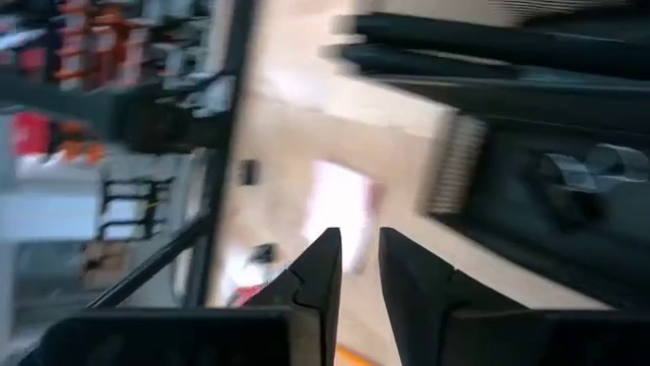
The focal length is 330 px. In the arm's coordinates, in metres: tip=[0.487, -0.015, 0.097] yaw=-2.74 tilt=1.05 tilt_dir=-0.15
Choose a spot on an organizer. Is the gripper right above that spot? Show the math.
Organizer: at (549, 193)
Spot straight below the gripper: (508, 234)
Offset right in the picture ≈ 0.019 m
Offset up in the picture ≈ 0.019 m
Picture right, in the arm's axes = (cos(yaw), sin(yaw)) = (cos(-2.74), sin(-2.74)) = (-0.920, -0.391)
Picture up, in the arm's axes = (-sin(yaw), cos(yaw)) = (0.391, -0.920)
Move = offset right × picture right + offset up × picture up = 0.019 × (-0.920, -0.391) + 0.019 × (0.391, -0.920) = (-0.010, -0.025) m
Goal = tip + move = (0.487, -0.015) + (-0.010, -0.025) = (0.477, -0.040) m
Length of the move = √((-0.010)² + (-0.025)²) = 0.027 m
Lined up (within 0.02 m)? 0.027 ≥ 0.02, so no
